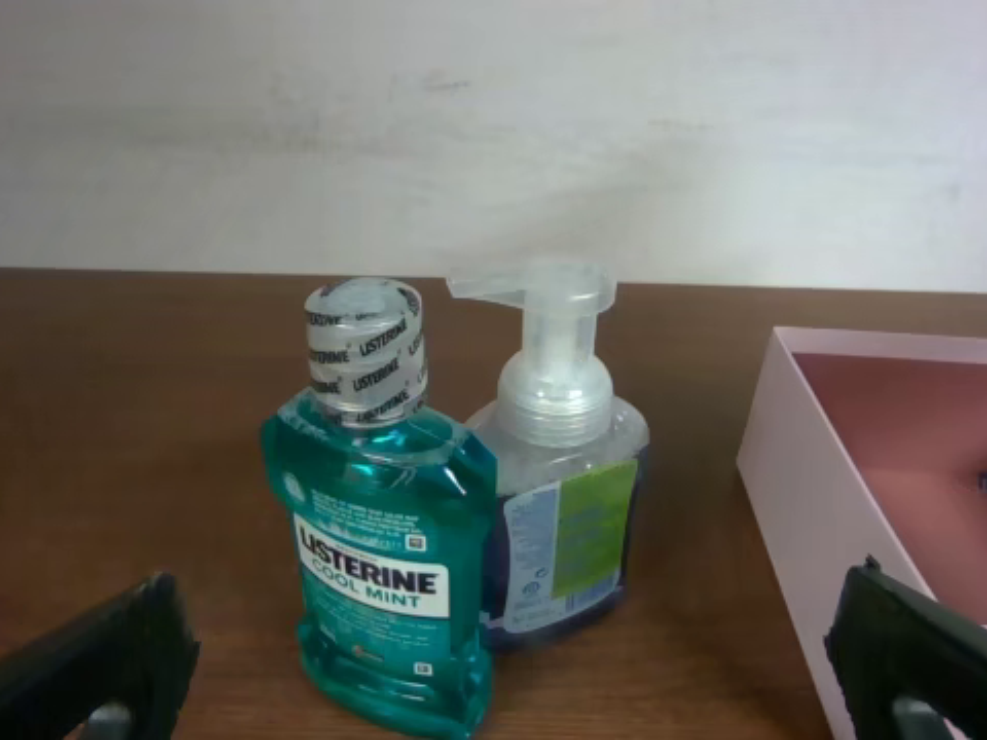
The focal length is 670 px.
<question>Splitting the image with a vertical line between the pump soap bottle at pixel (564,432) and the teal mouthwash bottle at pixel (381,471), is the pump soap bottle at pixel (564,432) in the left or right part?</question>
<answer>right</answer>
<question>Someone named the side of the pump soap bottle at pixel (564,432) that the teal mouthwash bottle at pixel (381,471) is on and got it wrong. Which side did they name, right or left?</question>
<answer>right</answer>
